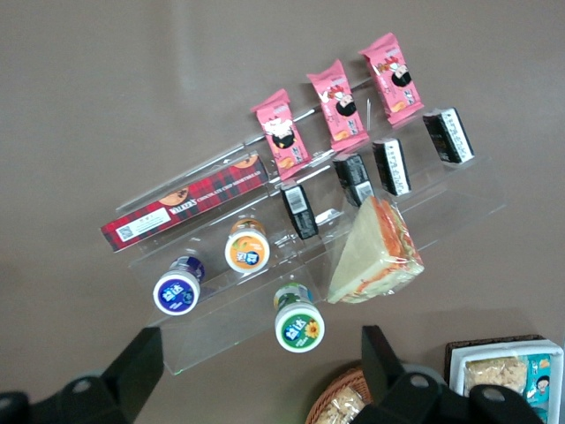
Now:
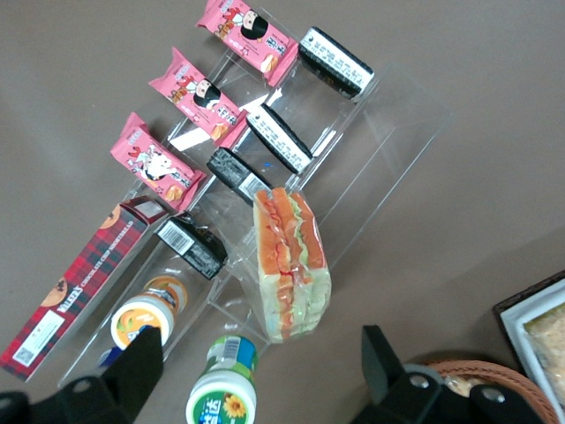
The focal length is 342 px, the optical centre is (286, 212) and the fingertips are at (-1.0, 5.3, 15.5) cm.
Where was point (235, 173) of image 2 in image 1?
[358, 176]
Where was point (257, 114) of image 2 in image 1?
[392, 145]
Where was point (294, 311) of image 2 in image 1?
[371, 285]
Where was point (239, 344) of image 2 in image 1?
[306, 292]
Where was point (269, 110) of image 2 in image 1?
[399, 146]
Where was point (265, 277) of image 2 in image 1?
[387, 256]
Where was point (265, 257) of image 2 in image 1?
[389, 244]
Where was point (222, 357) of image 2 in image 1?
[299, 295]
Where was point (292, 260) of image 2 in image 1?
[401, 253]
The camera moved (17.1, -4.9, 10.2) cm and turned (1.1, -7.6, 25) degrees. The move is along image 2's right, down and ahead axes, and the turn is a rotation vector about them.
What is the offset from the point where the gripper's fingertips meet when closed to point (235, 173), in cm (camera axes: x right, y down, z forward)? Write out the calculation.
Match in image 1: (358, 176)
Lens distortion: small
Without the rotation = (358, 176) rotated by (-1.1, 7.6, -25) degrees = (384, 144)
Parallax in x = 384 − 235 = 149 px
Pixels from centre = 384 − 286 = 98 px
Depth = (focal length × move right − pixels from centre × move ahead) / parallax = (342 × 17.1 − 98 × 10.2) / 149 = (5848.2 − 999.6) / 149 = 4848.6 / 149 = 32.5 cm
Right of the camera = (x − centre x) × depth / focal length = (235 − 286) × 32.5 / 342 = -4.8 cm
Down from the camera = (y − centre y) × depth / focal length = (173 − 212) × 32.5 / 342 = -3.7 cm
From the fingertips = (right, down, depth) − fingertips = (-4.8, -3.7, 32.5) − (-1.0, 5.3, 15.5) = (-3.8, -9.0, 17.0) cm
Would closing now pinch that exact spot? no
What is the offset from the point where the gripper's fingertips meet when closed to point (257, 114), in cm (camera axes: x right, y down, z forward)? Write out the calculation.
Match in image 1: (392, 145)
Lens distortion: small
Without the rotation = (392, 145) rotated by (-1.1, 7.6, -25) degrees = (403, 99)
Parallax in x = 403 − 257 = 146 px
Pixels from centre = 403 − 286 = 117 px
Depth = (focal length × move right − pixels from centre × move ahead) / parallax = (342 × 17.1 − 117 × 10.2) / 146 = (5848.2 − 1193.4) / 146 = 4654.8 / 146 = 31.9 cm
Right of the camera = (x − centre x) × depth / focal length = (257 − 286) × 31.9 / 342 = -2.7 cm
Down from the camera = (y − centre y) × depth / focal length = (114 − 212) × 31.9 / 342 = -9.1 cm
From the fingertips = (right, down, depth) − fingertips = (-2.7, -9.1, 31.9) − (-1.0, 5.3, 15.5) = (-1.7, -14.4, 16.4) cm
Would closing now pinch that exact spot? no
